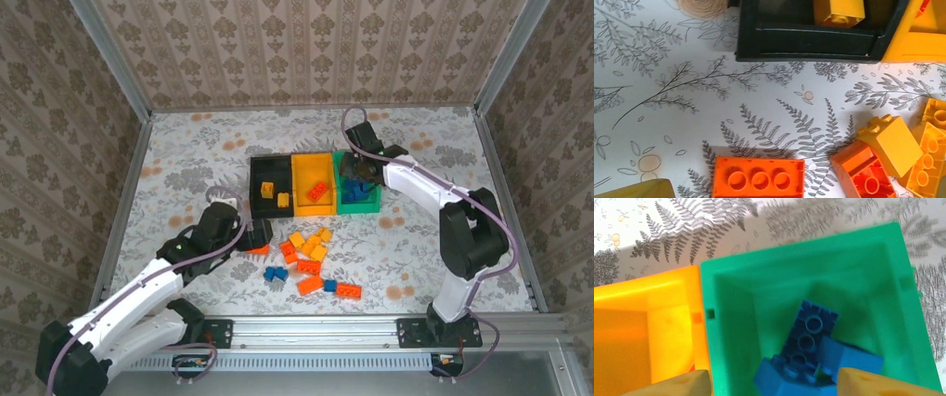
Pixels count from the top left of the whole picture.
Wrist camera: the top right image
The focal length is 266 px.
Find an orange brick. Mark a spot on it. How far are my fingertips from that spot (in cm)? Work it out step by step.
Where the fingertips would meet: pixel (805, 189), depth ≈ 9.4 cm
Orange brick: pixel (759, 181), depth ≈ 18.4 cm
Forward = object depth - fingertip depth = 18.4 - 9.4 = 9.0 cm
Right of the fingertips ≈ -3.1 cm
Down from the fingertips ≈ 2.8 cm
Straight-line distance = sqrt(forward^2 + right^2 + down^2) = sqrt(9.0^2 + (-3.1)^2 + 2.8^2) = 9.9 cm
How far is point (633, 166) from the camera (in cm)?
16.8
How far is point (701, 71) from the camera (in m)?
0.20
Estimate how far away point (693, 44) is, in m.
0.20
